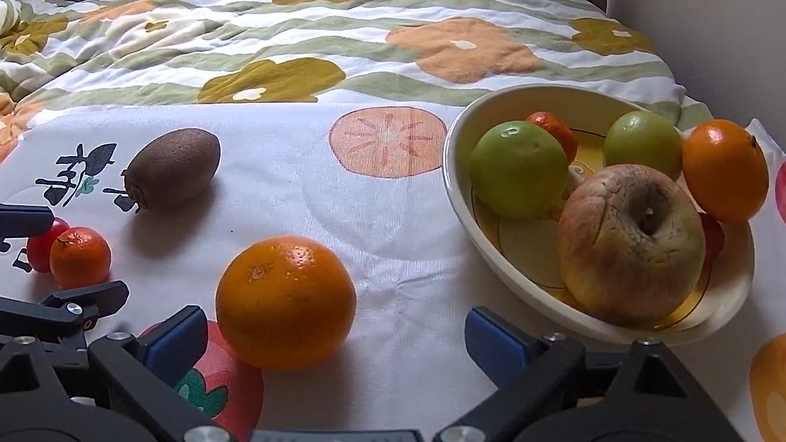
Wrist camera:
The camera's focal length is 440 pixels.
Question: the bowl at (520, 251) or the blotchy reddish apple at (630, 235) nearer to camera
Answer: That would be the blotchy reddish apple.

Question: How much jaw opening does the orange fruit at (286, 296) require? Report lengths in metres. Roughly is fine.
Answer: Somewhere near 0.06 metres.

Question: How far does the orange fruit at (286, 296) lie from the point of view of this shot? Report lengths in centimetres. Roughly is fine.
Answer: About 16 centimetres from the camera.

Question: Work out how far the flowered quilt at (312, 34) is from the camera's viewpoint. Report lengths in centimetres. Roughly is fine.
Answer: 82 centimetres.

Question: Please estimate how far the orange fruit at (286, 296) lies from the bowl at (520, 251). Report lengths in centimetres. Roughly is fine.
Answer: ~12 centimetres

